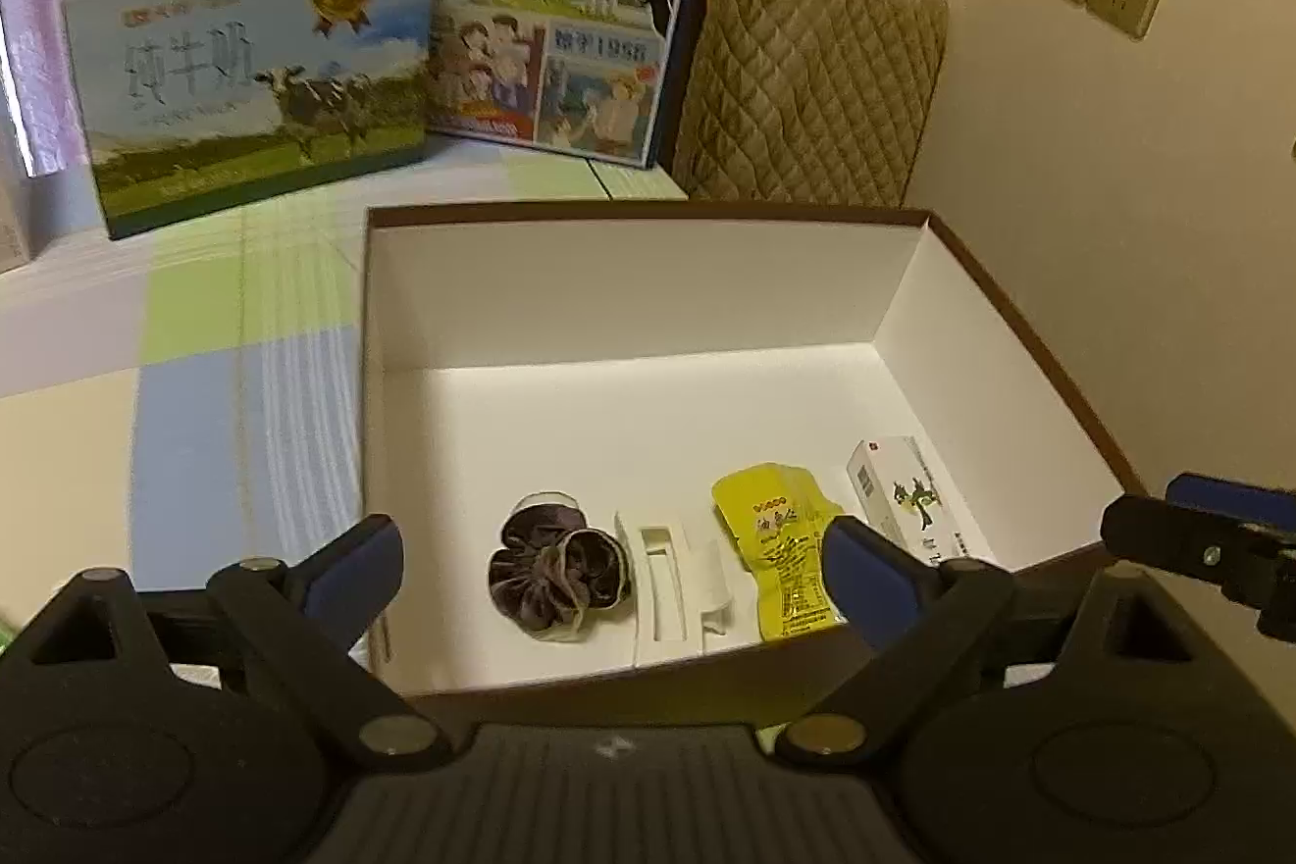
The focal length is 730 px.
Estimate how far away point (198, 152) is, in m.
0.468
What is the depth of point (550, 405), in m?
0.431
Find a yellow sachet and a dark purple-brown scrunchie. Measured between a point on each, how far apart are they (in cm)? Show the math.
Yellow sachet: at (782, 548), depth ≈ 35.8 cm
Dark purple-brown scrunchie: at (558, 580), depth ≈ 30.3 cm
Difference across the image ≈ 10.9 cm
Depth difference = 35.8 - 30.3 = 5.5 cm
Distance = √(difference across the image² + depth difference²) = √(10.9² + 5.5²) = 12.2 cm
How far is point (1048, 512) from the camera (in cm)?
34.4
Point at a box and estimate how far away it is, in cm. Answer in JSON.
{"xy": [1008, 332], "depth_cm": 37.7}
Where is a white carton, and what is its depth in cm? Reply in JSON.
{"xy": [914, 504], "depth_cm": 37.8}
